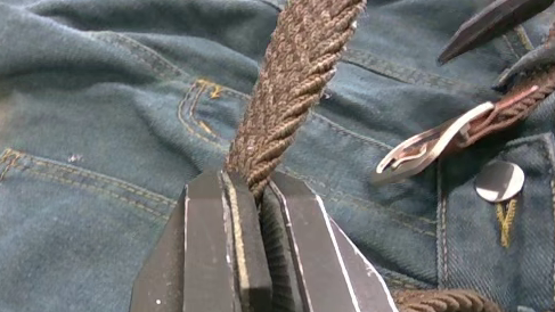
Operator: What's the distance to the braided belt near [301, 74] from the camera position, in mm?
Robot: 92 mm
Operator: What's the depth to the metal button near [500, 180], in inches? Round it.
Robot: 7 in
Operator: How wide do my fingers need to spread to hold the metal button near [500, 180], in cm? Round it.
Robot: 2 cm
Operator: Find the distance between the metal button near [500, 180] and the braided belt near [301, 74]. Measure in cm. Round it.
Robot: 13 cm
